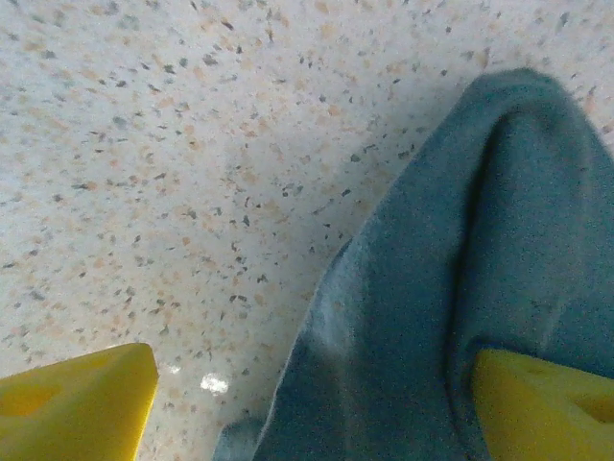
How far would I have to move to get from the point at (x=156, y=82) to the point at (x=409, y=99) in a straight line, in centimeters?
7.8 cm
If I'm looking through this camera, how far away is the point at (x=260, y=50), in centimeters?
11.2 cm
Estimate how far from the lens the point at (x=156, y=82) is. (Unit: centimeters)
11.1 cm
